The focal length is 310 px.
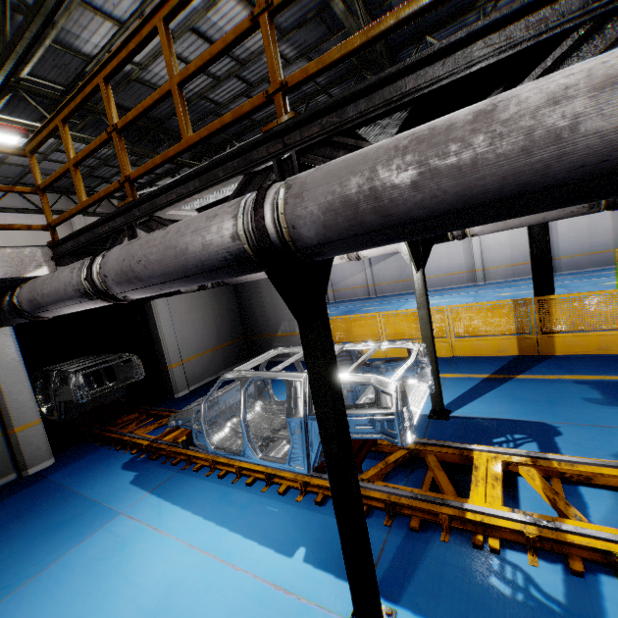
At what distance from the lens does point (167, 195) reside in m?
2.95

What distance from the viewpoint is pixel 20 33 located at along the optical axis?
548 cm

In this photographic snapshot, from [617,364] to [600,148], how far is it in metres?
8.24

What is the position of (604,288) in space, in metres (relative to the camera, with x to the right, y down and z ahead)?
(13.06, -0.89, 13.97)

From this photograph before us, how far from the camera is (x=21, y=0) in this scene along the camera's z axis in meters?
5.28

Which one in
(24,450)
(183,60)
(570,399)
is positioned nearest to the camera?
(570,399)

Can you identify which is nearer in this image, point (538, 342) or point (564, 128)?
point (564, 128)

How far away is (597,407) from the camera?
536 cm

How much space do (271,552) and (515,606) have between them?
8.09 ft

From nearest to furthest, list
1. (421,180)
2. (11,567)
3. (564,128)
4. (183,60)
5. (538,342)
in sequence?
(564,128), (421,180), (11,567), (183,60), (538,342)

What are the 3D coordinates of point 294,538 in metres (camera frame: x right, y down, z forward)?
(-0.18, 2.82, 3.85)

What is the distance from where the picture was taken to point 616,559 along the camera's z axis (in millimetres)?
2792

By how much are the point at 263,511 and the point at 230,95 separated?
37.6ft

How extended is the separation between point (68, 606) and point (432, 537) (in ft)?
13.7

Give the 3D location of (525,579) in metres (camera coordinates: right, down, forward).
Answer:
(2.01, 2.52, 2.92)

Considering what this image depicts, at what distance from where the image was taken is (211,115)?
10933 mm

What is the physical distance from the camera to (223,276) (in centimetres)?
218

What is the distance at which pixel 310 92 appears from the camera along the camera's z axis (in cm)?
1085

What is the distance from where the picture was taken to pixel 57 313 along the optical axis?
366 cm

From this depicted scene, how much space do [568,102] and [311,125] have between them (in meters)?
1.46

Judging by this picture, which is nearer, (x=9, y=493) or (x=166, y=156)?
(x=166, y=156)

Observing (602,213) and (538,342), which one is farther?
(602,213)

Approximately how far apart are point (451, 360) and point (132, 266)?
852cm
